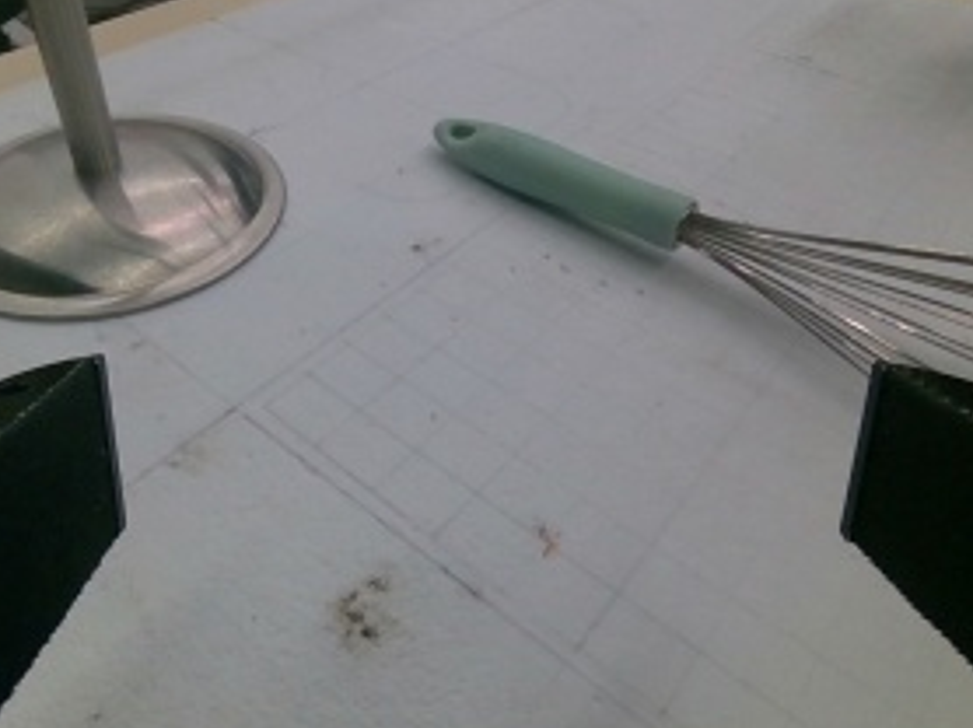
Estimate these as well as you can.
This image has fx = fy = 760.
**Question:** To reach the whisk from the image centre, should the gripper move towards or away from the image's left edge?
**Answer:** away from

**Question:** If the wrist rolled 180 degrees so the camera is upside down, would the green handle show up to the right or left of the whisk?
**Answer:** right

